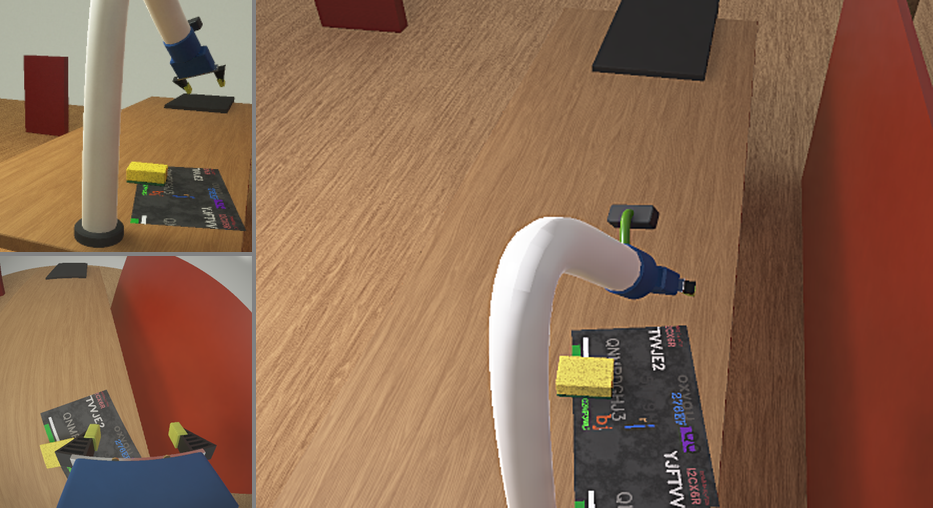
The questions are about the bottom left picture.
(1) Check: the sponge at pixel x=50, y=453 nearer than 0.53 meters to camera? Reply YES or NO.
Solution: YES
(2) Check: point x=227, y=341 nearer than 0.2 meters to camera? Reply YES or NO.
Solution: NO
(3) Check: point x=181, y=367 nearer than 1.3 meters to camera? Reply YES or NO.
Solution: YES
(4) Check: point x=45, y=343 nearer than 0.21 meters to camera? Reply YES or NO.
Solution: NO
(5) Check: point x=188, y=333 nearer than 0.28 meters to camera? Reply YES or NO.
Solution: NO
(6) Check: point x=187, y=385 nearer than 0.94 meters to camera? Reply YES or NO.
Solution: YES
